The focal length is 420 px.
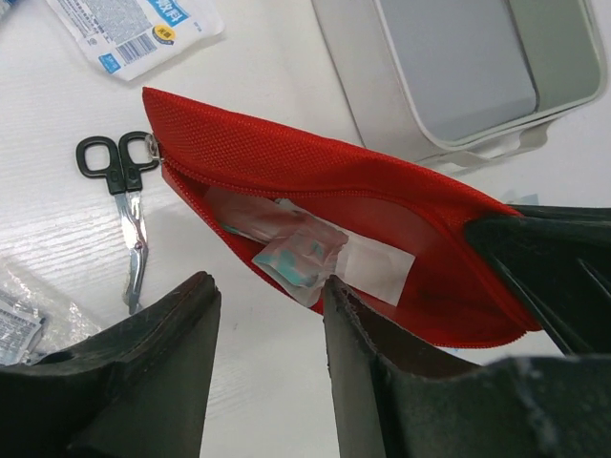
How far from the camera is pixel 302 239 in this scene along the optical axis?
17.2 cm

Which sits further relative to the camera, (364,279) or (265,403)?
(265,403)

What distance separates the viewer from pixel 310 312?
375mm

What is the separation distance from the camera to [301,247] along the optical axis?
0.169 meters

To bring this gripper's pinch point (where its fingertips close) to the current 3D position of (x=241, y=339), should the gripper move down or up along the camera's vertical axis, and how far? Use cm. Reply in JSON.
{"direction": "down", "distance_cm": 7.5}

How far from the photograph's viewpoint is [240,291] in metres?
0.351

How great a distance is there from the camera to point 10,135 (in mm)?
294

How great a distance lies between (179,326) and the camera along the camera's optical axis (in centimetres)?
9.5

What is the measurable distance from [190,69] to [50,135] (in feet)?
0.411

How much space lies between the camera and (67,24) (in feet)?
0.996

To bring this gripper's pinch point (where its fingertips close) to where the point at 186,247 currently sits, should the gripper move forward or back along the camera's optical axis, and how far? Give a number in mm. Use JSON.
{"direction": "forward", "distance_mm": 188}

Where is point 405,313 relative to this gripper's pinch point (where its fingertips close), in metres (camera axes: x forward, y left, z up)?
(0.051, -0.060, -0.022)

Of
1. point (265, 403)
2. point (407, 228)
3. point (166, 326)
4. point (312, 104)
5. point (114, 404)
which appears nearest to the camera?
point (114, 404)

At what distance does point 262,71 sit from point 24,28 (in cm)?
19.0

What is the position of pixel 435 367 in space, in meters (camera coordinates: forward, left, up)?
(0.070, -0.022, -0.023)

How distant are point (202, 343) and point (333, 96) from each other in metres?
0.330

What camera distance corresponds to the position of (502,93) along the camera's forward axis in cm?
48.1

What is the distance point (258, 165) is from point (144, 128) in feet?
0.790

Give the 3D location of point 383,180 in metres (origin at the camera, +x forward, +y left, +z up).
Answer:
(0.147, -0.027, 0.017)

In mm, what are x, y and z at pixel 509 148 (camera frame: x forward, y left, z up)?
(452, -216, 86)

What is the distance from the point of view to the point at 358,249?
19.0 cm

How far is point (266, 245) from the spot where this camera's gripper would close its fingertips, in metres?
0.022

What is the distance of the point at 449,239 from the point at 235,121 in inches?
3.88

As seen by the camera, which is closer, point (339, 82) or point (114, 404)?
point (114, 404)

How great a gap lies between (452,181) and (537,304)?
5.7 centimetres

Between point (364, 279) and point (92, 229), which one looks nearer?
point (364, 279)

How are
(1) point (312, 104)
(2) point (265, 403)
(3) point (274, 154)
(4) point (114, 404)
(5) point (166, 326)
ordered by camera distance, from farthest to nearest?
1. (1) point (312, 104)
2. (2) point (265, 403)
3. (3) point (274, 154)
4. (5) point (166, 326)
5. (4) point (114, 404)
